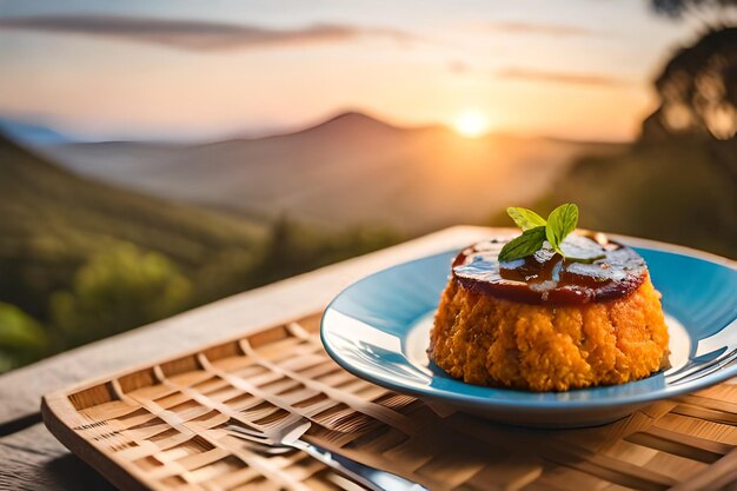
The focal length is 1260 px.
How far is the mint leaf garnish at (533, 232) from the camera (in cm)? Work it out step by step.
Endpoints: (498, 260), (577, 206)
True size ~ 3.8 cm
Size in pixels = sqrt((577 - 498)**2 + (260 - 206)**2) = 96 px
Distance from the camera = focal length * true size / size in pixels = 1260 * 3.8 / 96 = 49.9 cm
